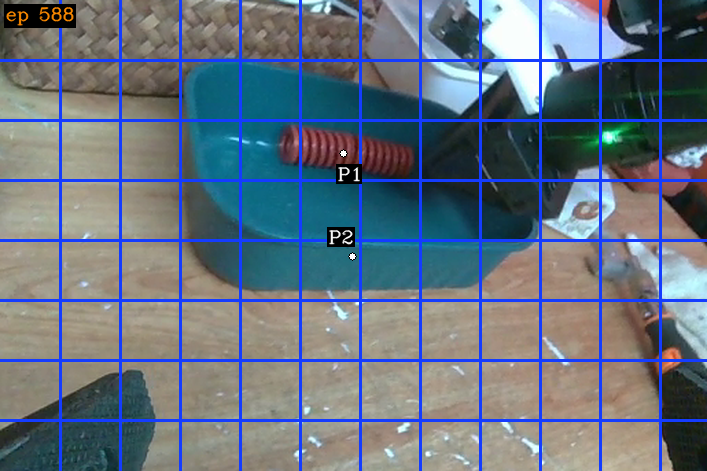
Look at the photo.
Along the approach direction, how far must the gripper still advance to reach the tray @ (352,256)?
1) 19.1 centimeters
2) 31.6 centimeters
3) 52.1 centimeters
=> 1
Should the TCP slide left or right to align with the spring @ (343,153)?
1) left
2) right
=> 1
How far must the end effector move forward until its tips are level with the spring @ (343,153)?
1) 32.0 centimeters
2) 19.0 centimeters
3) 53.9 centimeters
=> 1
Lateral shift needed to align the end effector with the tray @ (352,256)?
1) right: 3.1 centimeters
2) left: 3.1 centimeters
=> 2
